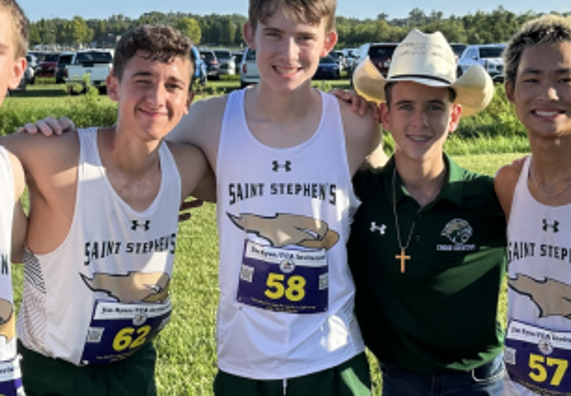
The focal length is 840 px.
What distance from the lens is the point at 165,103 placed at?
9.66ft

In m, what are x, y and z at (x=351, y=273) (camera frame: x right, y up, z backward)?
(0.26, -0.29, -3.23)

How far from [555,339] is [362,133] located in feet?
3.51

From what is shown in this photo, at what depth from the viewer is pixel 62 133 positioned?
9.87 ft

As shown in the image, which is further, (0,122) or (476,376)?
(0,122)

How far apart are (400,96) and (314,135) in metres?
0.35

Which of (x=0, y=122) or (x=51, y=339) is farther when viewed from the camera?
(x=0, y=122)

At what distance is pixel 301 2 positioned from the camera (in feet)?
10.3

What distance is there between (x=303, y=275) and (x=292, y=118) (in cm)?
61

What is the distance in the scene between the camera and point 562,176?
9.45ft

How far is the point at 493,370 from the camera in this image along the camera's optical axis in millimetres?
3174

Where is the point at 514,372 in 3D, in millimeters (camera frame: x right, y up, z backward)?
(791, -603, -2881)

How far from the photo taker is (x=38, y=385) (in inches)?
116

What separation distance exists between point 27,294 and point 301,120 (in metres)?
1.19

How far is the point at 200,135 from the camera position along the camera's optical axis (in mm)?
3293

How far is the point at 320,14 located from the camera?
3.17m

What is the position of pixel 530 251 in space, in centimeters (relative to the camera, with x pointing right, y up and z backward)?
(84, -18, -288)

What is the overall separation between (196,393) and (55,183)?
2788 mm

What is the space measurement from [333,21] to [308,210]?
755 millimetres

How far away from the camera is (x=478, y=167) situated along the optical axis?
13221mm
